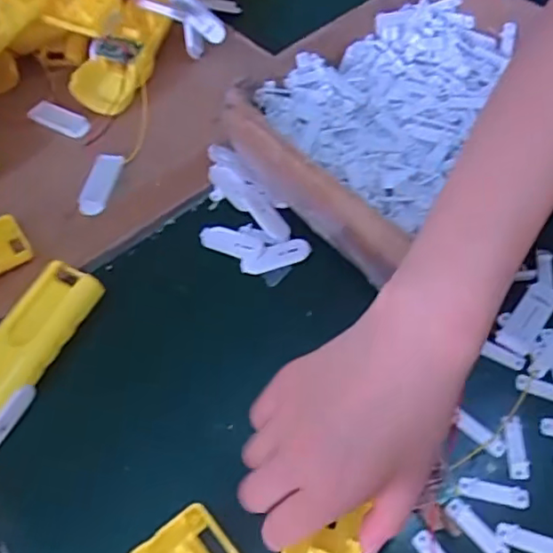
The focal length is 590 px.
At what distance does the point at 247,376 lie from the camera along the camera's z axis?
0.382m

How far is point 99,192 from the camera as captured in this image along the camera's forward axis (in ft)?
1.492

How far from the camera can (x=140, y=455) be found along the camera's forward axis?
0.356 metres

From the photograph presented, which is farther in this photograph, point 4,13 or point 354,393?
point 4,13

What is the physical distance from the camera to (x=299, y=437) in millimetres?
271

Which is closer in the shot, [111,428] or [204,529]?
[204,529]

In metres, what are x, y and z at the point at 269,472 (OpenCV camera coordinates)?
(-0.003, 0.094, 0.282)

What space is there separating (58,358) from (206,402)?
0.334ft

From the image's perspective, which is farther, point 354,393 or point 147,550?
point 147,550

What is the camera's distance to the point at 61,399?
14.64 inches

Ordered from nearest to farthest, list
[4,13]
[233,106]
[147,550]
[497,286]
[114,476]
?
1. [497,286]
2. [147,550]
3. [114,476]
4. [233,106]
5. [4,13]

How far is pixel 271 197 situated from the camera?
45.8 centimetres

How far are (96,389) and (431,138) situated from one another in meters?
0.296

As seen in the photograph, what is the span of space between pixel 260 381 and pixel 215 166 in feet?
0.585

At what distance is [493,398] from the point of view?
363 millimetres

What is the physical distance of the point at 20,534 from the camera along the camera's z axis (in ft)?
1.095

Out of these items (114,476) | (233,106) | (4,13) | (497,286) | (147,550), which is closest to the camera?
(497,286)

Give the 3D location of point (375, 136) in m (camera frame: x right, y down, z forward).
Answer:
(0.074, -0.104, 0.439)

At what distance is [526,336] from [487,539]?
0.129 m

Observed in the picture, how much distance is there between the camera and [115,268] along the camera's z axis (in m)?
0.428

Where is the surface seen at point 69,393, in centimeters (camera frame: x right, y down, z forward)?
(-13.1, 7.4, 37.4)

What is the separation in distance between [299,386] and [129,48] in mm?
362

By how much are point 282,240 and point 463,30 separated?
233 mm
